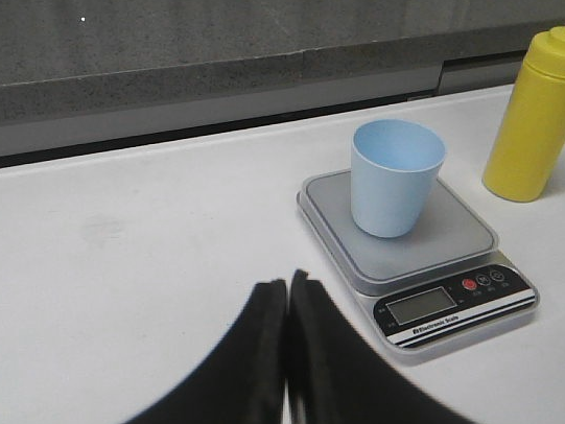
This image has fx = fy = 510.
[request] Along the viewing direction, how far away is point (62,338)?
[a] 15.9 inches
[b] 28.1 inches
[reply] a
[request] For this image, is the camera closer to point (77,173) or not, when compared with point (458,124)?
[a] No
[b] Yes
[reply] b
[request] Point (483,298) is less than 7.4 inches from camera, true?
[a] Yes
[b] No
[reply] b
